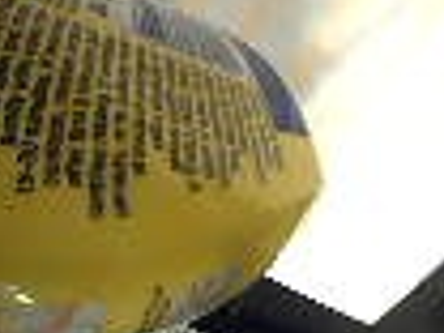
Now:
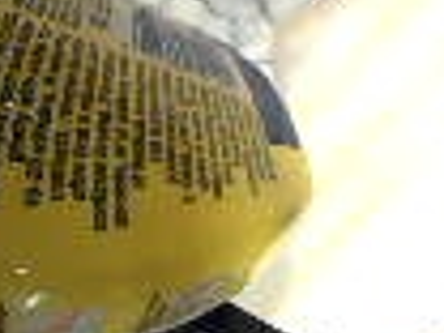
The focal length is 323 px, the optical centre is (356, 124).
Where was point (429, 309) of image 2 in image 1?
[384, 237]
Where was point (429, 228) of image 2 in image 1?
[352, 130]
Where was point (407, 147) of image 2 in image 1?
[299, 30]
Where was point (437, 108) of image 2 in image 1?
out of view
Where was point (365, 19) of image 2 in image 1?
out of view
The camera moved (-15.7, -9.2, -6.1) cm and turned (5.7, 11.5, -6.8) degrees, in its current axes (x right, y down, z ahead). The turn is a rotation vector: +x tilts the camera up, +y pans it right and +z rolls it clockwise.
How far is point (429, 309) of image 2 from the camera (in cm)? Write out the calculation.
In image 1: (384, 237)
Lens distortion: too large to triangulate
Estimated depth ≈ 40.4 cm
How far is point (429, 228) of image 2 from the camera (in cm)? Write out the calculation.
In image 1: (352, 130)
Lens distortion: small
Without the rotation = (352, 130) rotated by (-5.7, -11.5, 6.8) degrees = (283, 158)
Disparity in x = 283 − 429 = -146 px
Pixels from centre = 283 − 356 = -73 px
Depth = (focal length × move right − pixels from centre × move ahead) / disparity = (323 × (-15.7) − (-73) × (-6.1)) / (-146) = (-5071.1 − 445.3) / (-146) = -5516.4 / (-146) = 37.8 cm
